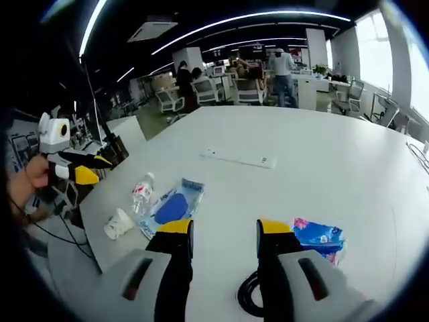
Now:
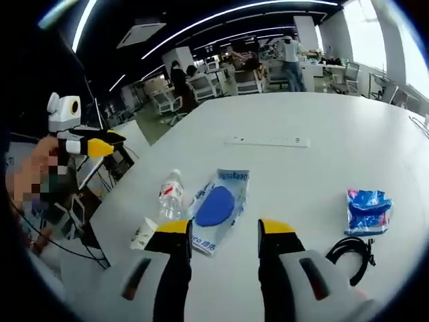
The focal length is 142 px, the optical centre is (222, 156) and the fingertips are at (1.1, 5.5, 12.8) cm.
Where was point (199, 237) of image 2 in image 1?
[151, 229]
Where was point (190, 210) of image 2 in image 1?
[152, 208]
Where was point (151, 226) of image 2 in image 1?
[120, 215]
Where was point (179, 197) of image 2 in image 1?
[147, 196]
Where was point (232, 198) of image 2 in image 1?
[186, 205]
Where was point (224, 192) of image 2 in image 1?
[181, 198]
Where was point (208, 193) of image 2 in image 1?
[170, 197]
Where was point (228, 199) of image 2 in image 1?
[183, 205]
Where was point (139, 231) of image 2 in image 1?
[111, 218]
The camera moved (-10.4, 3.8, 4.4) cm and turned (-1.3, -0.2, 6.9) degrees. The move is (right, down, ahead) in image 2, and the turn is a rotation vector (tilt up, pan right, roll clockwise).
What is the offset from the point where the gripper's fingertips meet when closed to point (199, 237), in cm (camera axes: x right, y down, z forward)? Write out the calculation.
Match in image 1: (151, 229)
Lens distortion: too large to triangulate
Depth by eye ≈ 25.4 cm
Right of the camera ≈ -4.7 cm
Down from the camera ≈ 16.8 cm
Offset = (right, down, depth) − fingertips = (-4.7, 16.8, 25.4) − (1.1, 5.5, 12.8) = (-5.8, 11.3, 12.6) cm
Between the fingers? no
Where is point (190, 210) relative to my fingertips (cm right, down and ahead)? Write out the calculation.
Match in image 1: (152, 208)
Lens distortion: too large to triangulate
Depth by eye ≈ 31.9 cm
Right of the camera ≈ -7.8 cm
Down from the camera ≈ 13.1 cm
Offset = (right, down, depth) − fingertips = (-7.8, 13.1, 31.9) − (1.1, 5.5, 12.8) = (-8.9, 7.6, 19.1) cm
Between the fingers? no
